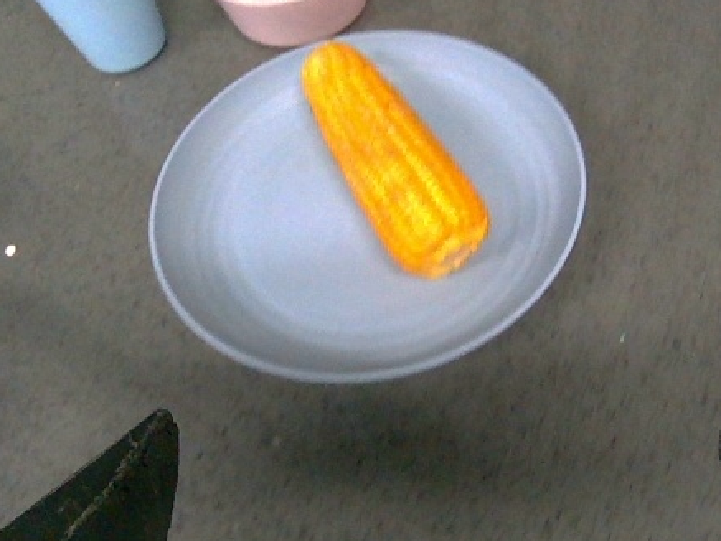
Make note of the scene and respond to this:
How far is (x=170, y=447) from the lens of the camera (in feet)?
0.321

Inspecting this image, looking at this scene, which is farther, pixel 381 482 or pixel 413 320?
pixel 413 320

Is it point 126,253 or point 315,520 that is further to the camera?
point 126,253

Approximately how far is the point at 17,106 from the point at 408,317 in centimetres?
33.3

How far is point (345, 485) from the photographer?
28.5cm

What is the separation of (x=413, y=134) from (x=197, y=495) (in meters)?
0.196

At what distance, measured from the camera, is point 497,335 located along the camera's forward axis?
0.310m

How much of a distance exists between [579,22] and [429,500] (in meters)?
0.319

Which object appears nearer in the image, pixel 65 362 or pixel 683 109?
pixel 65 362

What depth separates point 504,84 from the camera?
0.365 m

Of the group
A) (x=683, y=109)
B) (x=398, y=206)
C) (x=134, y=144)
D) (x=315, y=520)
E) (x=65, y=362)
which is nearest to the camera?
(x=315, y=520)

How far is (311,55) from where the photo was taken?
1.240 feet

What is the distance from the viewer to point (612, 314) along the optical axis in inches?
12.05

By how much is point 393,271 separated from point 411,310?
2.5 centimetres

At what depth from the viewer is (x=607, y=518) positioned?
0.260 m

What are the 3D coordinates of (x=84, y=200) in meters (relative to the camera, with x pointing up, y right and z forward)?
(0.043, -0.167, 0.407)

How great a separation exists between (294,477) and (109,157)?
0.248 m

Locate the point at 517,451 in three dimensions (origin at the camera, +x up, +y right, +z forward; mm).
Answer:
(-78, 68, 280)

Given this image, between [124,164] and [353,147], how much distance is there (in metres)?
0.171

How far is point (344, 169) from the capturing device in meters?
0.337

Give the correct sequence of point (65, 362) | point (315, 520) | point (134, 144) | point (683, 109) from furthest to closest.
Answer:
point (134, 144) > point (683, 109) > point (65, 362) > point (315, 520)

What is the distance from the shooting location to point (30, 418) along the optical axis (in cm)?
33.0

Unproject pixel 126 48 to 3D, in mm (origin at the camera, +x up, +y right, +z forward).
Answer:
(151, -159, 455)
